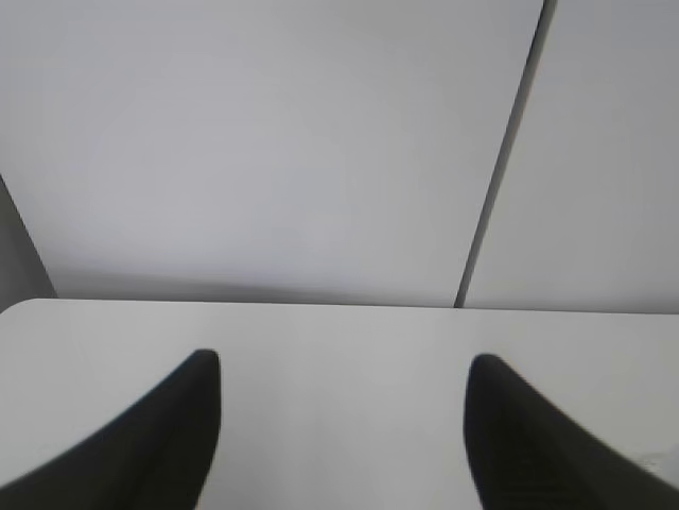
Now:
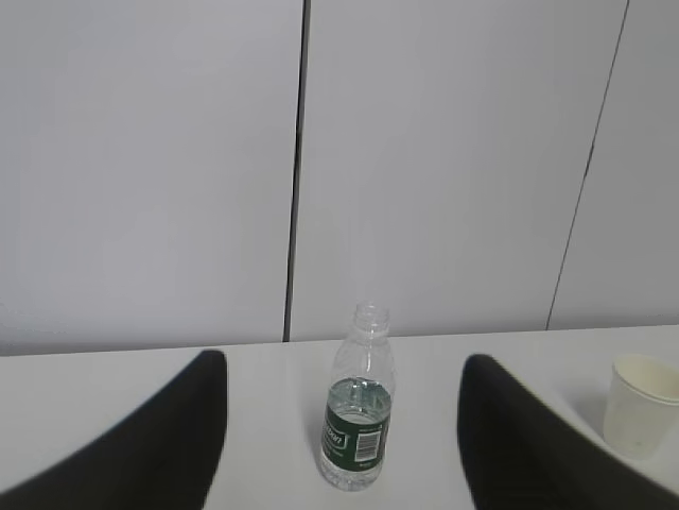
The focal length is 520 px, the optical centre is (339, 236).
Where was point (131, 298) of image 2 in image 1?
[253, 245]
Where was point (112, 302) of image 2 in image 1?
[230, 248]
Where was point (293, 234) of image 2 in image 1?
[497, 173]
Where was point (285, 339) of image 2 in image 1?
[457, 305]
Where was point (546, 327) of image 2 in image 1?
out of view
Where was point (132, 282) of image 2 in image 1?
[254, 227]
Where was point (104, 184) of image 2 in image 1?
[208, 93]
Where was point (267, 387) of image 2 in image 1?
[439, 396]
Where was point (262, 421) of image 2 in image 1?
[436, 464]
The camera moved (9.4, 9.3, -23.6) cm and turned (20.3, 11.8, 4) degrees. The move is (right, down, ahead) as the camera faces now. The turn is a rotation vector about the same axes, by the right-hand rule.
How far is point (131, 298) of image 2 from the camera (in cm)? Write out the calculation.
Match in image 1: (253, 245)
Lens distortion: small
Without the rotation = (253, 245) rotated by (-20.3, -11.8, -4) degrees = (133, 457)
Parallax in y = 457 - 298 = 159 px
Pixels from centre = 457 - 236 = 221 px
Depth = (focal length × move down - pixels from centre × move ahead) / parallax = (520 × 9.3 - 221 × (-23.6)) / 159 = (4836 - (-5215.6)) / 159 = 10051.6 / 159 = 63.2 cm
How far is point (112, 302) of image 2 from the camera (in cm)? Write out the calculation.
Match in image 1: (230, 248)
Lens distortion: small
Without the rotation = (230, 248) rotated by (-20.3, -11.8, -4) degrees = (104, 464)
Parallax in y = 464 - 302 = 162 px
Pixels from centre = 464 - 236 = 228 px
Depth = (focal length × move down - pixels from centre × move ahead) / parallax = (520 × 9.3 - 228 × (-23.6)) / 162 = (4836 - (-5380.8)) / 162 = 10216.8 / 162 = 63.1 cm
